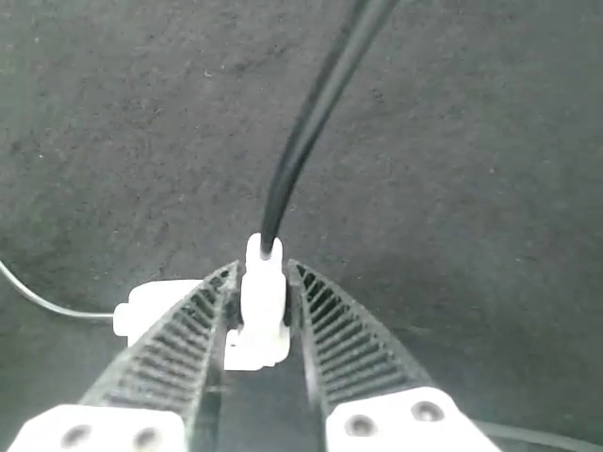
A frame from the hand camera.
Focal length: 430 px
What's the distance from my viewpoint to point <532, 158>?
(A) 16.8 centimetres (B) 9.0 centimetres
A
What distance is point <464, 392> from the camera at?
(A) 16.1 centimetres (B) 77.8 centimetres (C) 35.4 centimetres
A
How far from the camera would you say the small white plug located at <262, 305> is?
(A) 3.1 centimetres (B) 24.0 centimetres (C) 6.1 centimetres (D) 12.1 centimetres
D
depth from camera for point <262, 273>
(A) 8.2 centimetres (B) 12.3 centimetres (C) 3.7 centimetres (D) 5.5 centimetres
B
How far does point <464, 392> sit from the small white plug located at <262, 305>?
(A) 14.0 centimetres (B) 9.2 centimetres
B
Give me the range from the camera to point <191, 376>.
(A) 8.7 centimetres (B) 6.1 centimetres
A
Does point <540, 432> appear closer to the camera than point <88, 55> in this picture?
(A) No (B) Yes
B
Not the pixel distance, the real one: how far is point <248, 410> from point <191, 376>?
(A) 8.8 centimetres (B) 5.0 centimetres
A
